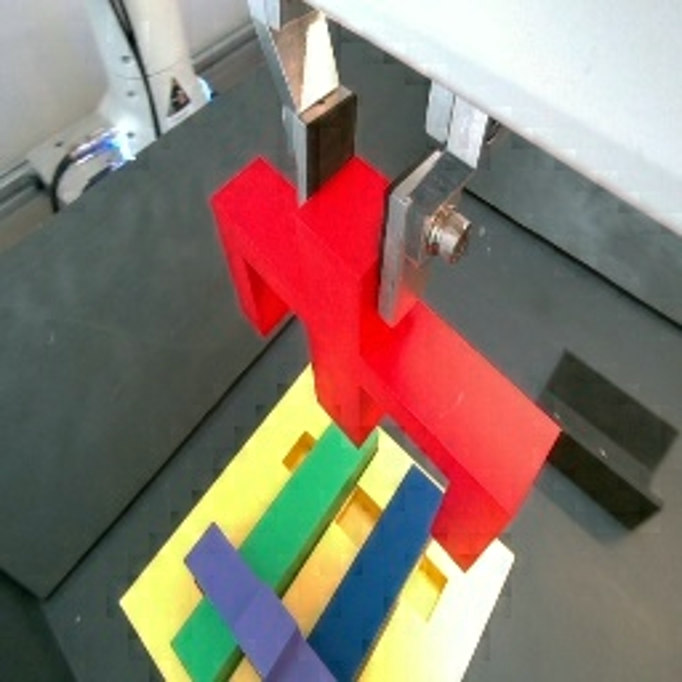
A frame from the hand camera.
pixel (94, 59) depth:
0.750 meters
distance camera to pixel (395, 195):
0.118 meters
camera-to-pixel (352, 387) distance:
0.188 meters
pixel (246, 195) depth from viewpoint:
0.205 meters
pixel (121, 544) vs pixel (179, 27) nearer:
pixel (121, 544)
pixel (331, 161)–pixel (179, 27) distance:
0.493 meters
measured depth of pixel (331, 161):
0.152 meters
